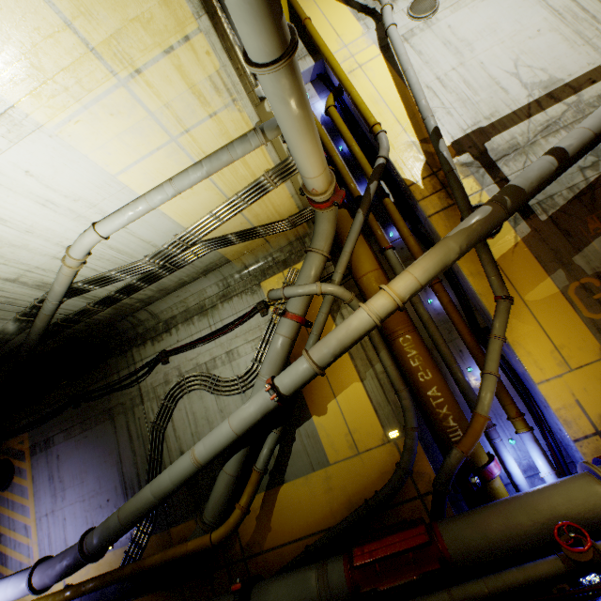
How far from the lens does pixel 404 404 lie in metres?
5.98

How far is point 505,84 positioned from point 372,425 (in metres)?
8.55

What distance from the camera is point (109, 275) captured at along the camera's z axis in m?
6.05

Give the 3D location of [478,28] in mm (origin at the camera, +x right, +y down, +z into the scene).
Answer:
(4562, -6969, 7703)

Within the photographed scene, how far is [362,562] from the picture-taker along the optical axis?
4.77 m

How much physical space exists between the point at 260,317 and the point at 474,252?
201 inches

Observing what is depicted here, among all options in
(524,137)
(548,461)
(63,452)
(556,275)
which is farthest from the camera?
(63,452)

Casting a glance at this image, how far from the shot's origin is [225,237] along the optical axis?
648 cm

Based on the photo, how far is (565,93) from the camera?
675cm

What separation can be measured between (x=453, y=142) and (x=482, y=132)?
2.12 ft

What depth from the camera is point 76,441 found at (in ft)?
26.8

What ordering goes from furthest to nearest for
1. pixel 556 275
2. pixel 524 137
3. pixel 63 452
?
pixel 63 452, pixel 524 137, pixel 556 275

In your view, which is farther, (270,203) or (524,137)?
(524,137)

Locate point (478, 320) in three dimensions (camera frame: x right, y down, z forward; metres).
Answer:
(3.90, 0.44, 6.59)

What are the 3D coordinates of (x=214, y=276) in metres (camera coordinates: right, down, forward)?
(-2.26, -0.63, 7.89)

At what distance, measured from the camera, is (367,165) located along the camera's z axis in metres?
7.72

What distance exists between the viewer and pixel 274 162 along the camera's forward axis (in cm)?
527

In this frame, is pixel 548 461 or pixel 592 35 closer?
pixel 548 461

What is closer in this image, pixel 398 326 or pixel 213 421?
pixel 398 326

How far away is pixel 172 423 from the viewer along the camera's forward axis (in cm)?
752

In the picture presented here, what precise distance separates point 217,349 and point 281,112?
559 centimetres

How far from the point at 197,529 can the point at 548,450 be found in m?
7.05

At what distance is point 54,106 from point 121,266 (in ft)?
10.9
